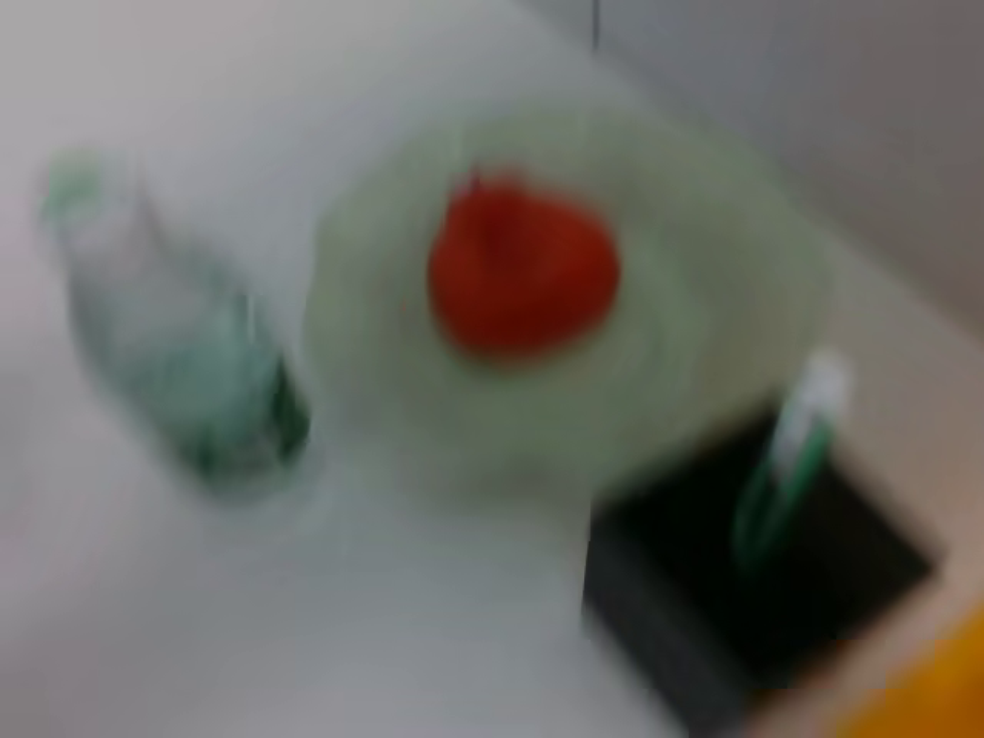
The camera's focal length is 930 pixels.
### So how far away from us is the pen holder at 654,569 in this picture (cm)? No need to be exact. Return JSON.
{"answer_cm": 27}

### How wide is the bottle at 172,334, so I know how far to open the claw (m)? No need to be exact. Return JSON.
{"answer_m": 0.06}

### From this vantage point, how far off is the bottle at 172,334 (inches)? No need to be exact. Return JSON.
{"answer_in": 11}

